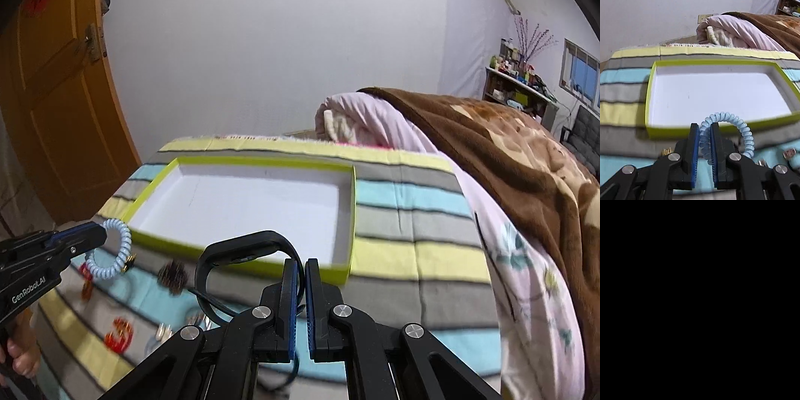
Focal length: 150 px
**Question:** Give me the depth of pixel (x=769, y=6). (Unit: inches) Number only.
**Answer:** 67.6

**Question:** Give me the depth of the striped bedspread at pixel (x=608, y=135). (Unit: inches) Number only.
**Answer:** 7.7

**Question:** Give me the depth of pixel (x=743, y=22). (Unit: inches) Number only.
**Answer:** 23.5

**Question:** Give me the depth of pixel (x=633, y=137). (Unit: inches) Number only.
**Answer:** 7.9

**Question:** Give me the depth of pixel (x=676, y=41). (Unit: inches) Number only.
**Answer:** 52.3

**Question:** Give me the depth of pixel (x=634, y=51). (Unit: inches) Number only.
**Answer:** 14.3

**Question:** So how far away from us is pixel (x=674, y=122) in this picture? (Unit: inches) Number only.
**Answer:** 8.9

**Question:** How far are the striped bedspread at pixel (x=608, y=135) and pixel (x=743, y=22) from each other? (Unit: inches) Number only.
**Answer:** 26.1

